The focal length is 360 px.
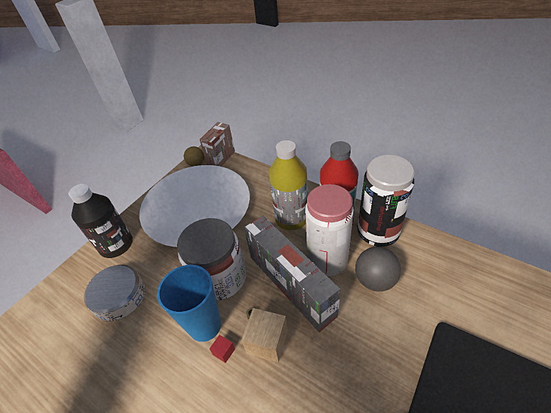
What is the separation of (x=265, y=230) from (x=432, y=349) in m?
0.28

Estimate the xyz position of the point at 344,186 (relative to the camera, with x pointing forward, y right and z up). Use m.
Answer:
(0.558, 0.106, 0.030)

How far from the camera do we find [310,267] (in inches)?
19.62

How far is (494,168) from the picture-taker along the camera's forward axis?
1.60 metres

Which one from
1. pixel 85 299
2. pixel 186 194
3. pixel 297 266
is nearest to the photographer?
pixel 297 266

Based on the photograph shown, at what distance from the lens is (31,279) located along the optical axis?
1417 mm

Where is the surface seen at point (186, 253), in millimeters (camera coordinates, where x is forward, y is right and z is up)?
(506, -123, -66)

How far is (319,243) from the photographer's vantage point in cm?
51.9

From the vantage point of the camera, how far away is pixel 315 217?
488 millimetres

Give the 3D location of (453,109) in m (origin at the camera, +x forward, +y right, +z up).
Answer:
(1.917, 0.939, 0.514)

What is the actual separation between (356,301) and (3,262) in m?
1.55

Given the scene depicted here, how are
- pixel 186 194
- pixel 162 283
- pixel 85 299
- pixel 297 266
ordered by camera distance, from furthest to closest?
1. pixel 186 194
2. pixel 85 299
3. pixel 297 266
4. pixel 162 283

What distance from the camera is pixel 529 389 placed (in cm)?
44.1

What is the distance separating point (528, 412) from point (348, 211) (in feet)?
1.03

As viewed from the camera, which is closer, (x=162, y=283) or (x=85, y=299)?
(x=162, y=283)

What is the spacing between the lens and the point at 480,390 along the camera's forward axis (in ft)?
1.46

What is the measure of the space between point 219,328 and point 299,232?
0.22 m

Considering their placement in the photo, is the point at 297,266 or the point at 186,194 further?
the point at 186,194

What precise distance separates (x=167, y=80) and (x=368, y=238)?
2.17 meters

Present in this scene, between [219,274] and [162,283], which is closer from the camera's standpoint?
[162,283]

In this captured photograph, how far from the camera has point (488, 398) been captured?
1.440 ft

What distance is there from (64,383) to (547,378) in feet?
2.08

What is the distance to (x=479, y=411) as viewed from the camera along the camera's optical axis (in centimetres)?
43.1
